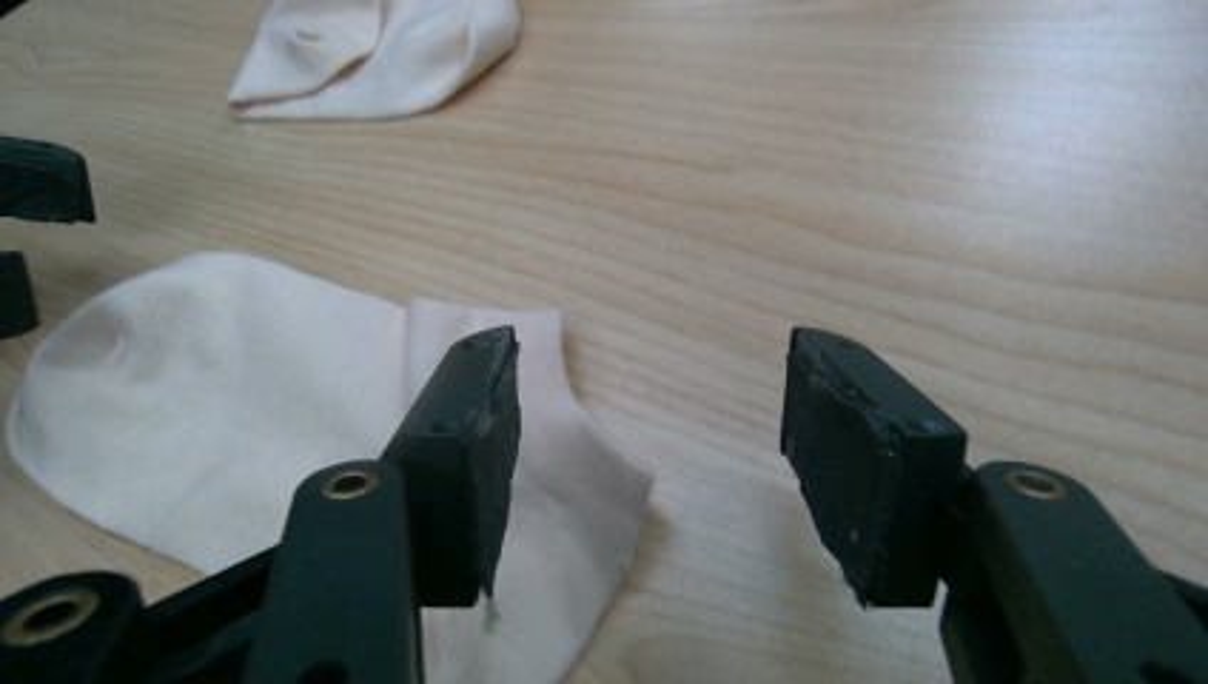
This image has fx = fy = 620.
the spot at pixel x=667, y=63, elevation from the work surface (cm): 0.0
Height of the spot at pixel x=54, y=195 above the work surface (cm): 2.9
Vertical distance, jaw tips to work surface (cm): 3.1
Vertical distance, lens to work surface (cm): 12.8
